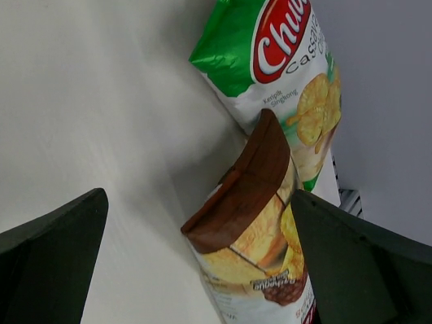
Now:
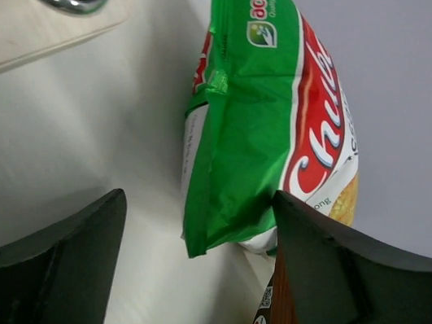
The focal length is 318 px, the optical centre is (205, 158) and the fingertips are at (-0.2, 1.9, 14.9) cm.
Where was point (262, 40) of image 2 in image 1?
out of view
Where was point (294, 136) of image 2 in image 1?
[258, 23]
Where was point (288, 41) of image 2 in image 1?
out of view
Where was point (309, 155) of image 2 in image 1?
[270, 38]
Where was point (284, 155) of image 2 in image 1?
[250, 30]
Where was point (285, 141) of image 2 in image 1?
[252, 23]
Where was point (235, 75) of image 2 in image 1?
out of view
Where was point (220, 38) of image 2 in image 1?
out of view
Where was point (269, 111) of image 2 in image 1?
[247, 9]
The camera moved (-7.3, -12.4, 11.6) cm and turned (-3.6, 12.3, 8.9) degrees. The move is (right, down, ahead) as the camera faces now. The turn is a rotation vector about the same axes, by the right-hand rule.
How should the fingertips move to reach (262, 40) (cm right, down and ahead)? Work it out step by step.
Match in image 1: out of view, so can't triangulate
Estimated depth ≈ 16.2 cm
Right of the camera = (x - centre x) · depth / focal length = (262 - 205) · 16.2 / 318 = 2.9 cm
Down from the camera = (y - centre y) · depth / focal length = (40 - 158) · 16.2 / 318 = -6.0 cm
From the fingertips = (right, down, depth) - fingertips = (2.9, -6.0, 16.2) - (-0.2, 1.9, 14.9) = (3.1, -7.9, 1.3) cm
Is that point where the fingertips would close? no
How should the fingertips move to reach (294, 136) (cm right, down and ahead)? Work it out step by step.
Match in image 1: (258, 23)
Lens distortion: small
Without the rotation = (258, 23) rotated by (3.6, -12.3, -8.9) degrees = (166, -2)
Parallax in y = -2 - 136 = -138 px
Pixels from centre = -2 - 158 = -160 px
Depth = (focal length · move down - pixels from centre · move ahead) / parallax = (318 · (-12.4) - (-160) · 11.6) / (-138) = (-3943.2 - (-1856)) / (-138) = -2087.2 / (-138) = 15.1 cm
Right of the camera = (x - centre x) · depth / focal length = (294 - 205) · 15.1 / 318 = 4.2 cm
Down from the camera = (y - centre y) · depth / focal length = (136 - 158) · 15.1 / 318 = -1.0 cm
From the fingertips = (right, down, depth) - fingertips = (4.2, -1.0, 15.1) - (-0.2, 1.9, 14.9) = (4.4, -2.9, 0.2) cm
Is that point where the fingertips would close? no
